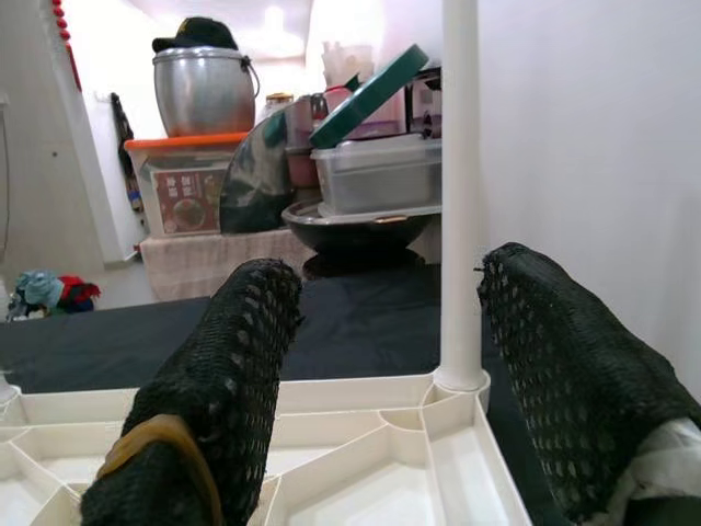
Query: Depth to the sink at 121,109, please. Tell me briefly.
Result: I don't see any sink in this image.
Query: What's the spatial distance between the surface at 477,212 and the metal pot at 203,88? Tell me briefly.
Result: I get 38.0 inches.
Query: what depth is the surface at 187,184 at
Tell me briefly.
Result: Its depth is about 43.6 inches.
